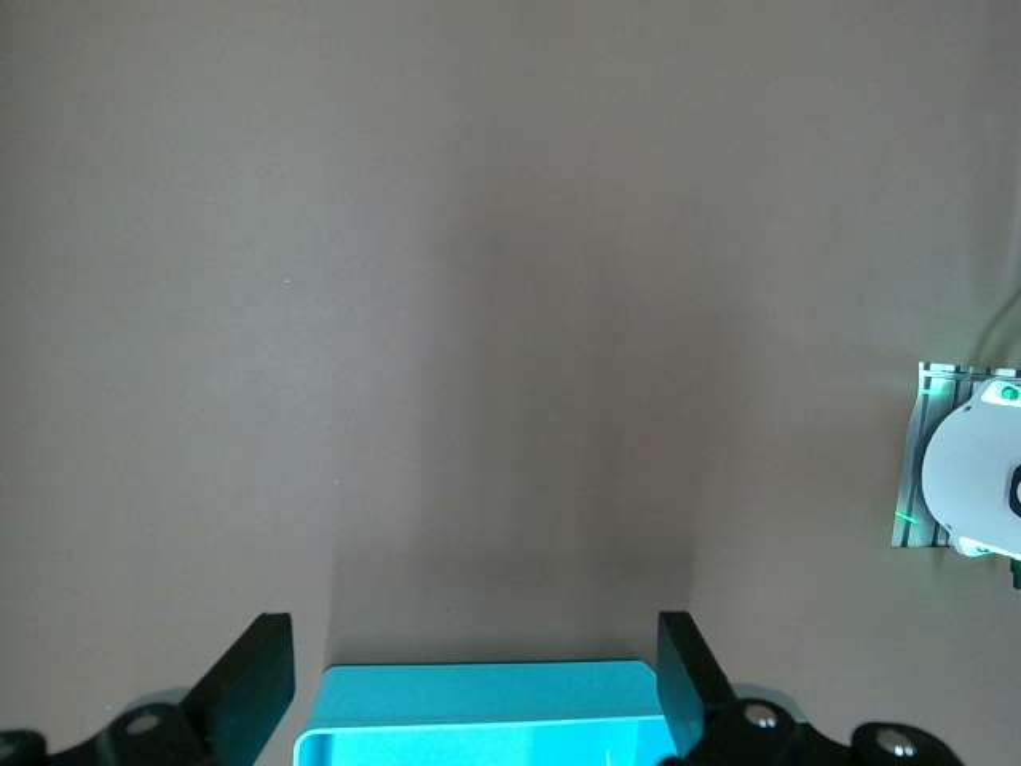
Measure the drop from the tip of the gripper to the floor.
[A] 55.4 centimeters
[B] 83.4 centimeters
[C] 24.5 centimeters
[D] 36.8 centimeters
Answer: [D]
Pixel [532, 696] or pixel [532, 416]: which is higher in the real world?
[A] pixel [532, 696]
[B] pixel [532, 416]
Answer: [A]
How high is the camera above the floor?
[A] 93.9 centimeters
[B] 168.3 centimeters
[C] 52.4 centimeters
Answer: [C]
